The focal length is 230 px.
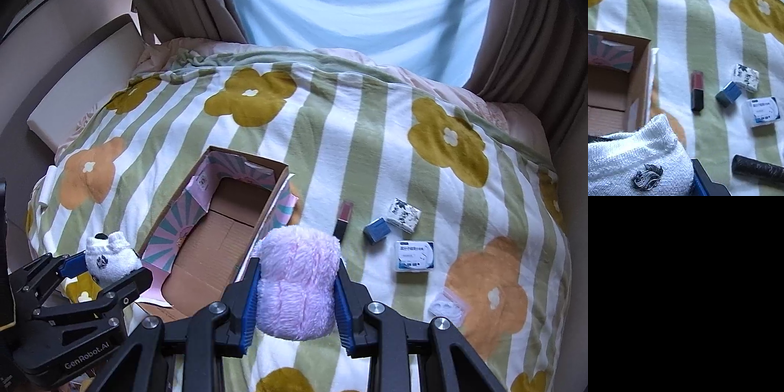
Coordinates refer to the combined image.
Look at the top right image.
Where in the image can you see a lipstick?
(697,96)

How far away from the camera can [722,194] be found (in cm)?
8.5

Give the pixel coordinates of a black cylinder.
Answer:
[762,173]

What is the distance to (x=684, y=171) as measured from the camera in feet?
0.312

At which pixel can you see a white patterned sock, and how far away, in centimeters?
(620, 174), 8.3 centimeters

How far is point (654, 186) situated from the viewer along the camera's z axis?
8.7 centimetres

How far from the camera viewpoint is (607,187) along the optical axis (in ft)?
0.262

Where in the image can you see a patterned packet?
[746, 77]

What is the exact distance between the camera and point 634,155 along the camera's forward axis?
8.7 cm

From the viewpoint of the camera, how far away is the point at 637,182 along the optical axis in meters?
0.084

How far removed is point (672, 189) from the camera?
9.0 centimetres

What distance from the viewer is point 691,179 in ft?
0.317

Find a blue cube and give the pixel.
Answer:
(728,96)

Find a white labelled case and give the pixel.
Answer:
(763,111)
